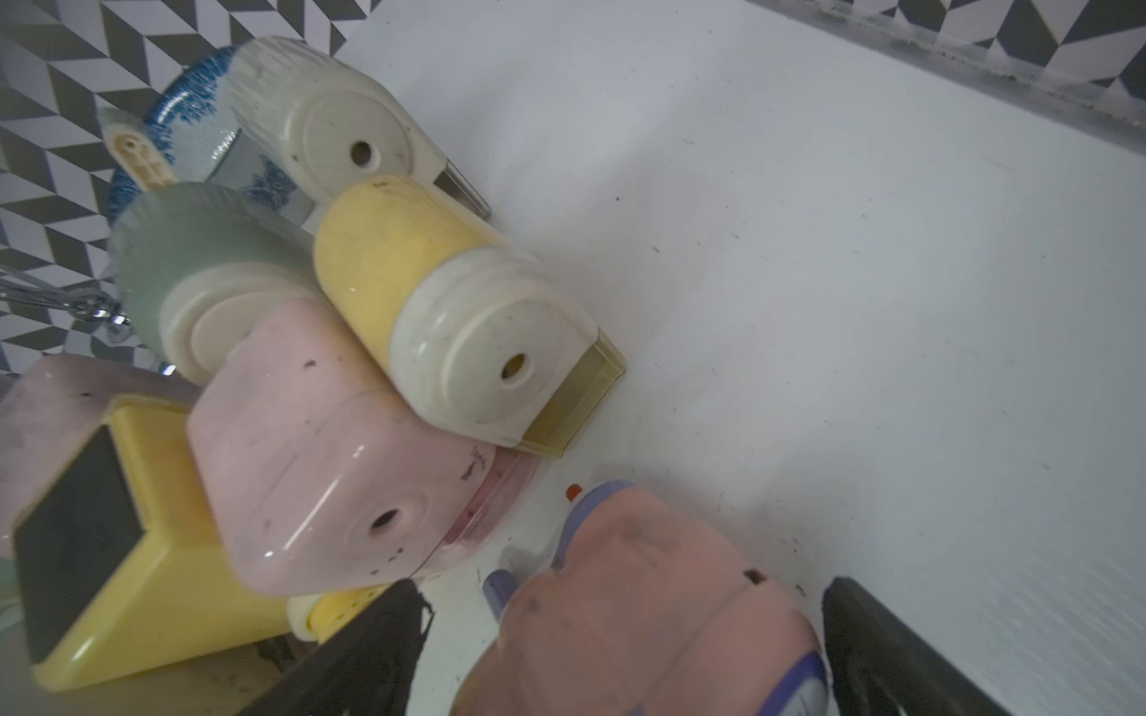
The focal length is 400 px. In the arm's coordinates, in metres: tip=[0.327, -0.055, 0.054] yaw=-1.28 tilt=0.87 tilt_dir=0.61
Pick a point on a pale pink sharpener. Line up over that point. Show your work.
Pale pink sharpener: at (352, 498)
Spot straight below the gripper: (646, 571)
Offset right in the image ≈ -0.050 m
Offset up in the image ≈ 0.019 m
Image right, in the arm's axes = (cos(yaw), sin(yaw)) = (cos(-1.28), sin(-1.28)) = (0.287, -0.958)
Image up, in the arm's axes = (-sin(yaw), cos(yaw)) = (0.958, 0.287)
Move = offset right · image right + offset up · image up = -0.050 · (0.287, -0.958) + 0.019 · (0.958, 0.287) = (0.004, 0.053) m
New position = tip + move = (0.327, -0.055) + (0.004, 0.053) = (0.331, -0.002) m
Distance to move = √(0.004² + 0.053²) = 0.053 m
Lined up before moving (within 0.02 m)? 0.053 ≥ 0.02, so no
